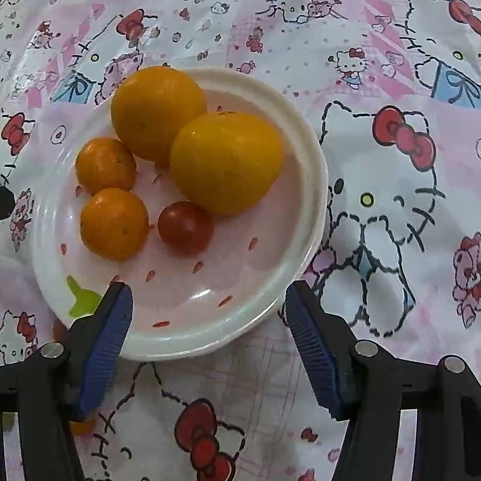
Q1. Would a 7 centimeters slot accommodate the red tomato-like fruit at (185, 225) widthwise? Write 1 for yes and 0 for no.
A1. 1

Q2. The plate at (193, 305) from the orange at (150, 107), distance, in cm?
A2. 11.9 centimeters

